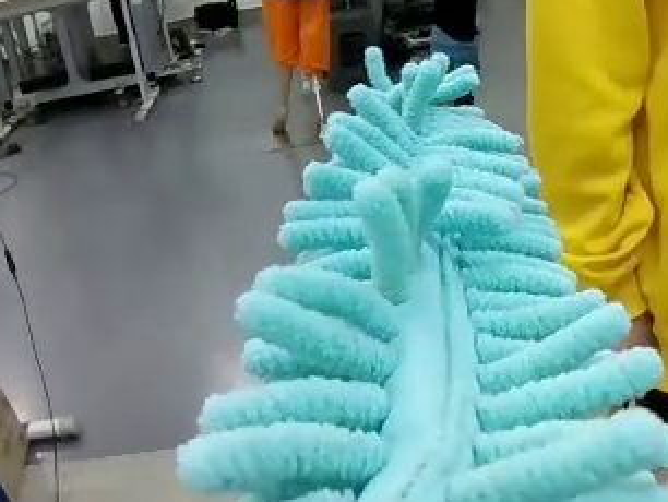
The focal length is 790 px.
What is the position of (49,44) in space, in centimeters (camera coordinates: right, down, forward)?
(-211.0, -150.4, 542.1)

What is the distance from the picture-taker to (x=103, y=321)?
261.4cm

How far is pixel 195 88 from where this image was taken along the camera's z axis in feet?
16.560

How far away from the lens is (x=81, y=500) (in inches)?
72.65

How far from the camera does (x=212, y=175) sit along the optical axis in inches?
142.27

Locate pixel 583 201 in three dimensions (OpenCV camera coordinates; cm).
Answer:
(21.6, -4.2, 65.7)

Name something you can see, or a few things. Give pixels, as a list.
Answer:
- duster (424, 396)

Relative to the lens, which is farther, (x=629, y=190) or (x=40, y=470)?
(x=40, y=470)

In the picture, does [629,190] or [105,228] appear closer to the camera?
[629,190]

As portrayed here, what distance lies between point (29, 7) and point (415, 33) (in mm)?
2287

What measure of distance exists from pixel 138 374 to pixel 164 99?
9.652ft

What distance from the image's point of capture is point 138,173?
12.463ft

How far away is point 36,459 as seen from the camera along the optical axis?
200.6cm

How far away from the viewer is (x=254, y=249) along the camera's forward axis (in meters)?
2.921

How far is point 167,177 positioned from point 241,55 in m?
2.202

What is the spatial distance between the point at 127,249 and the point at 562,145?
2.649 m

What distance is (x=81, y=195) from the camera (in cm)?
368.8
